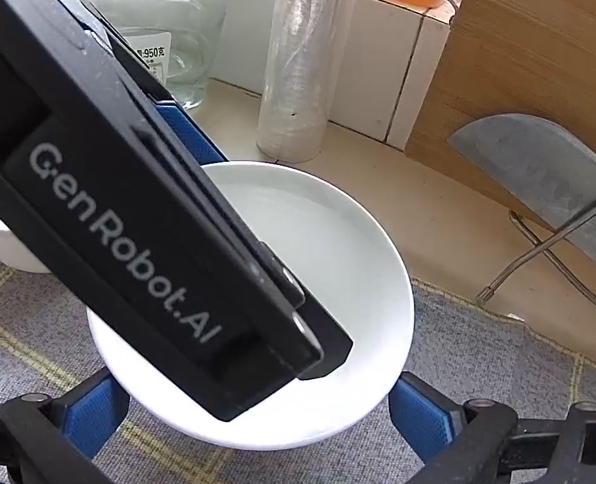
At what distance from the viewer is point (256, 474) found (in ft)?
0.600

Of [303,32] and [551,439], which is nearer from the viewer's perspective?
[551,439]

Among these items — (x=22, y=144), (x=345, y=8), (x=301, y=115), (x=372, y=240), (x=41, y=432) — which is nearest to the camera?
(x=22, y=144)

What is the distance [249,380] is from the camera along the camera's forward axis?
62 millimetres

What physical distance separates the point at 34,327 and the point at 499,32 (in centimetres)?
27.3

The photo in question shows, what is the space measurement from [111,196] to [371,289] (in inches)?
4.75

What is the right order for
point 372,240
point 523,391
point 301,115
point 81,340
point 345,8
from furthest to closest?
point 301,115 → point 345,8 → point 523,391 → point 81,340 → point 372,240

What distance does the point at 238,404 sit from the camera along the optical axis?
64mm

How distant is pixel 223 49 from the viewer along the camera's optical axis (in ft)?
1.216

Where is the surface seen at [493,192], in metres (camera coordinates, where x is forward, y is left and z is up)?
(0.248, -0.107, 0.027)

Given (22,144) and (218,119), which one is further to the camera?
(218,119)

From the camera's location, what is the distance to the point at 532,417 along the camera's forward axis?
0.222 m

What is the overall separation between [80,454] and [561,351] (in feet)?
0.870

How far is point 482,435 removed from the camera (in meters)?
0.082

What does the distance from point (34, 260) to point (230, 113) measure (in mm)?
202

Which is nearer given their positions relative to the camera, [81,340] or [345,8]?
[81,340]

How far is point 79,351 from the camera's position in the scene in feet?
0.654

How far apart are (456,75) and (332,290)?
0.141 m

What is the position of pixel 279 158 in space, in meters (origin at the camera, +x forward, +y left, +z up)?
(0.329, 0.012, 0.057)

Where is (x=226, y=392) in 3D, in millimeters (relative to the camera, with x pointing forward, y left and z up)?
(62, 9, -20)

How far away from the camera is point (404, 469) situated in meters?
0.193

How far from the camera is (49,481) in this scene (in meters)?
0.058

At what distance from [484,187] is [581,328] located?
0.375 ft
